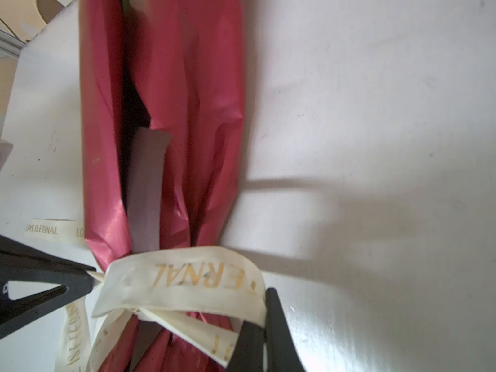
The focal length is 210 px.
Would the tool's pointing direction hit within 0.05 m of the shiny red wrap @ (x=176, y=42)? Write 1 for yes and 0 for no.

0

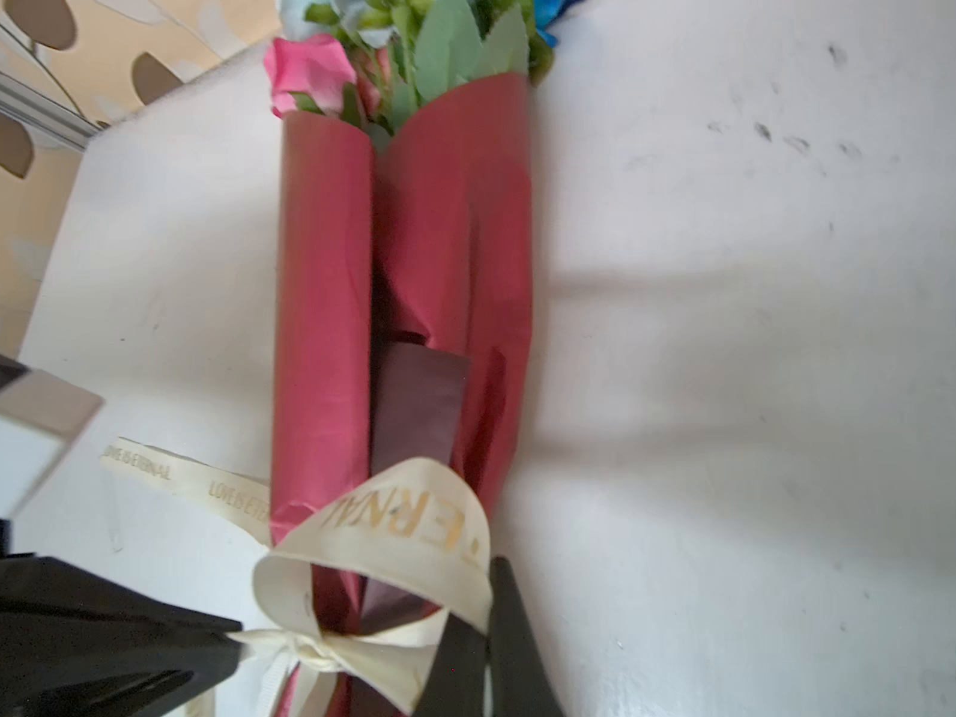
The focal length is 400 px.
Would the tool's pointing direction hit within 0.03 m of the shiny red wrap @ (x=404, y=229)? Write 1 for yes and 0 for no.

0

